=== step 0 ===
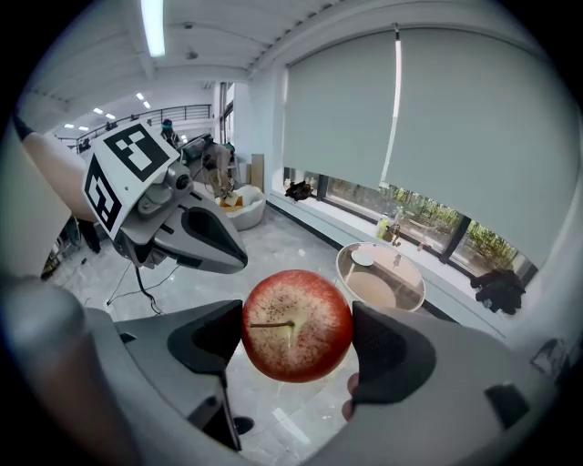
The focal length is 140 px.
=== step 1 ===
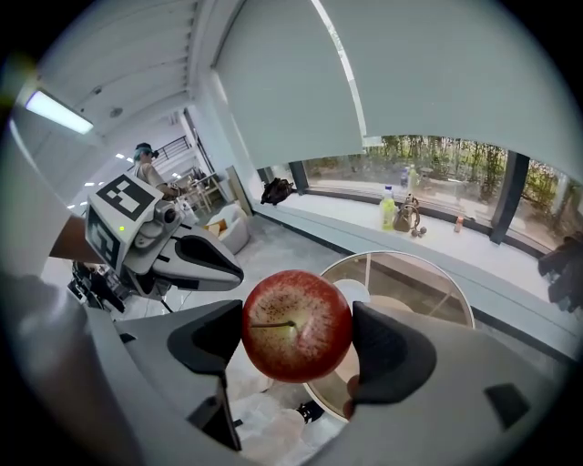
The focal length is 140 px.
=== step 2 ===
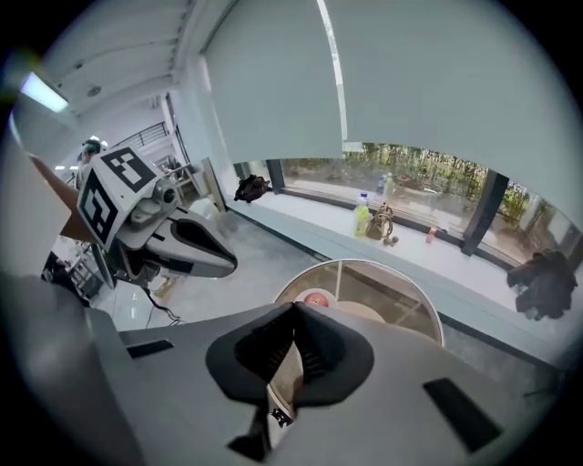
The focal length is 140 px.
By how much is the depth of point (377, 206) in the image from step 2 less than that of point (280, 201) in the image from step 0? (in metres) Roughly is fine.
1.7m

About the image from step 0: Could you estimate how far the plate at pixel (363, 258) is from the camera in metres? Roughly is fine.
about 0.9m

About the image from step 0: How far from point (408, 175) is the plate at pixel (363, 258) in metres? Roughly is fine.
about 1.0m

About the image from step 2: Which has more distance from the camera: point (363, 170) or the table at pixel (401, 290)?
point (363, 170)

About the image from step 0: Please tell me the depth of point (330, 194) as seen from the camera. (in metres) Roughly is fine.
about 2.2m

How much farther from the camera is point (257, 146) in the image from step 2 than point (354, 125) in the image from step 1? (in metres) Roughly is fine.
0.6m

